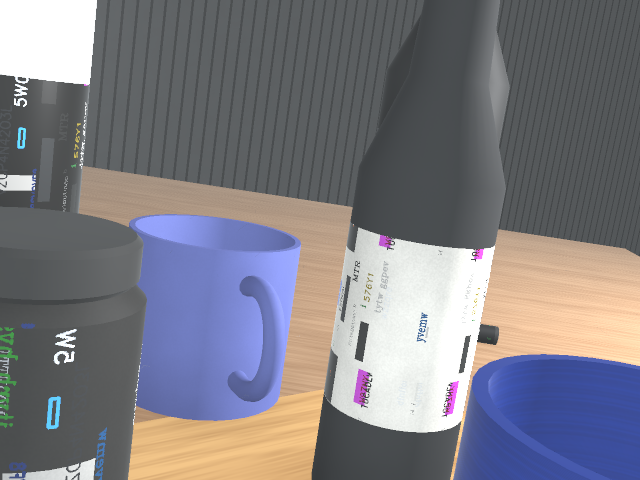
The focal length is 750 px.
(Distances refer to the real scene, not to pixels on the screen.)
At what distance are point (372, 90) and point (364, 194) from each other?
10.089ft

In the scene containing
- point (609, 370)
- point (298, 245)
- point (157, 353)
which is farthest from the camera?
point (298, 245)

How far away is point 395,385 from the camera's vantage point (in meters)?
0.291

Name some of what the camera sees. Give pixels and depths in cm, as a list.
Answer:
- mug (213,315): 35.9 cm

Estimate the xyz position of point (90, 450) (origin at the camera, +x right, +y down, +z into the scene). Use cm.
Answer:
(-6.6, 6.0, 21.5)

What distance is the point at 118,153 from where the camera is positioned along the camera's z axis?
109.18 inches

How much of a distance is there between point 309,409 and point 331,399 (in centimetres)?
9.4

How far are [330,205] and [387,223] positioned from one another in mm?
920

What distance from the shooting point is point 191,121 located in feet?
9.489

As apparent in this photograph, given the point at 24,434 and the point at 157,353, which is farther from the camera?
the point at 157,353

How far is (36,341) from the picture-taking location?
0.198 metres

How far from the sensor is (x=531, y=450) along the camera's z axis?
0.115 meters

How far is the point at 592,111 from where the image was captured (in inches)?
160.33

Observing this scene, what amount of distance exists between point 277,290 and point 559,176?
3.926 m

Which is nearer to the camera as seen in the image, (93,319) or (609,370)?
(609,370)

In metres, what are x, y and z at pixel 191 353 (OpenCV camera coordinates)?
(-0.062, 0.055, 0.362)

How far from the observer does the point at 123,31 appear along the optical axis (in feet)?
8.795

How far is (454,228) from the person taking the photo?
281 millimetres
